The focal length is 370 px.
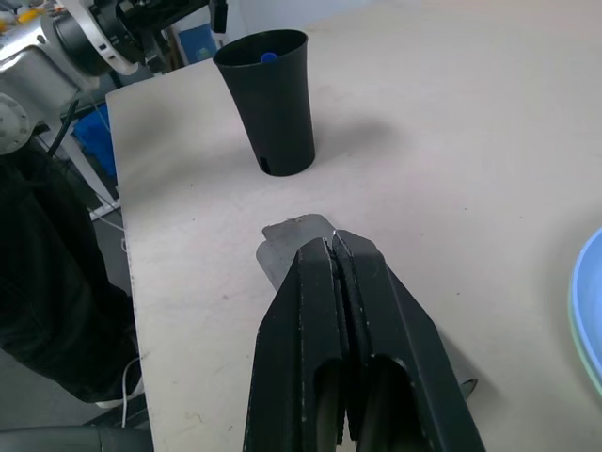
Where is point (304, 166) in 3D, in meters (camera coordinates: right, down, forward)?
(0.008, -0.057, 0.358)

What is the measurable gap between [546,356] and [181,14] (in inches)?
13.59

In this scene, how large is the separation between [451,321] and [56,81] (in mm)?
354

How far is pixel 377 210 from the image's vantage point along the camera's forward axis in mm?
301

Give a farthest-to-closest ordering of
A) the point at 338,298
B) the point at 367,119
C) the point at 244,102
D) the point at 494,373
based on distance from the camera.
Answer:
the point at 367,119 → the point at 244,102 → the point at 494,373 → the point at 338,298

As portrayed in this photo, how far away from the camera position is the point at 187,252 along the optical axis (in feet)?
1.028

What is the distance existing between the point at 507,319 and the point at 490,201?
10.6 cm

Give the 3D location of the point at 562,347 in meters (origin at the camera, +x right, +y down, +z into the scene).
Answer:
(0.140, 0.064, 0.192)

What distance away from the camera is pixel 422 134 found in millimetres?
367

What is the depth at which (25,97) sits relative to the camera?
0.302 m

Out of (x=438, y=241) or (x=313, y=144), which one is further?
(x=313, y=144)

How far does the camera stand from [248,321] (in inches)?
9.84

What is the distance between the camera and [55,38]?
29.1 cm

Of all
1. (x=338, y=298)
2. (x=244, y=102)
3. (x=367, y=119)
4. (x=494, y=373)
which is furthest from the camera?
(x=367, y=119)

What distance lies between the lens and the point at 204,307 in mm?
267

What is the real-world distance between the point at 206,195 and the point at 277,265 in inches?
6.19

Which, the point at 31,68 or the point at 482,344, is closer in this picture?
the point at 482,344

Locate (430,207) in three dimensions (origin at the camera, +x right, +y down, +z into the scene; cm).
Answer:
(10.6, -1.4, 29.1)

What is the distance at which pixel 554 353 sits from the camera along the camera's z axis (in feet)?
0.627

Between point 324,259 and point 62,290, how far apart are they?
2.686 ft

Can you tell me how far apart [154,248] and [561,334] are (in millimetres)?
300

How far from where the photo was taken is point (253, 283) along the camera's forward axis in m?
0.273
